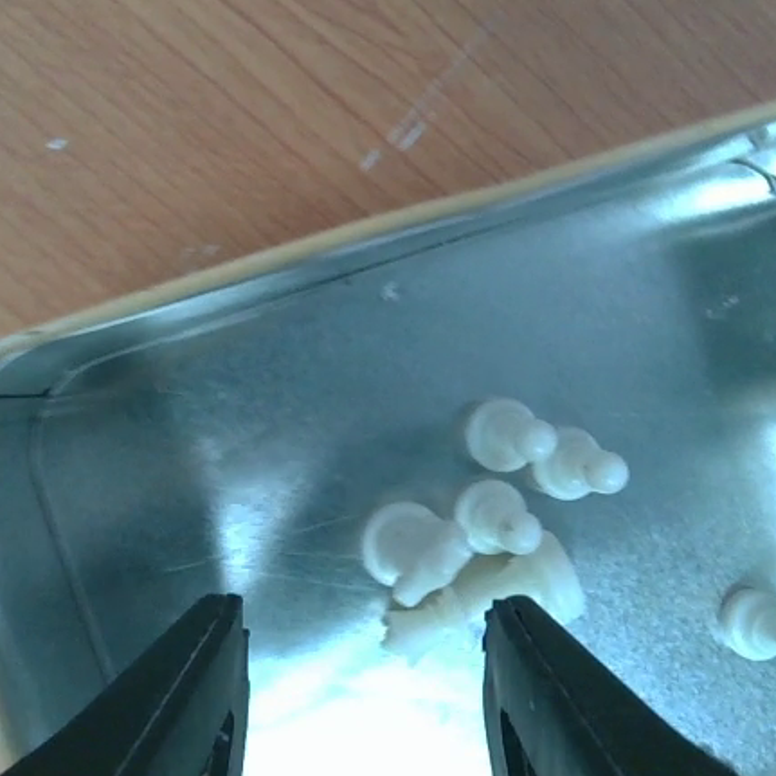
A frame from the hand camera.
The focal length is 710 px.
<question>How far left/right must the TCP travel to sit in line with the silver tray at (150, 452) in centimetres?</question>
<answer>4.5 centimetres left</answer>
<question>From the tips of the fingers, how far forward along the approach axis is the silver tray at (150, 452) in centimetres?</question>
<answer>5.4 centimetres</answer>
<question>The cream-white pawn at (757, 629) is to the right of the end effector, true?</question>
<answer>yes</answer>
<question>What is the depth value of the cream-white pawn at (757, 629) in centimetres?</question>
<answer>15.6 centimetres</answer>
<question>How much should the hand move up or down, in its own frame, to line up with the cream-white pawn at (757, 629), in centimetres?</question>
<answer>4.4 centimetres down</answer>
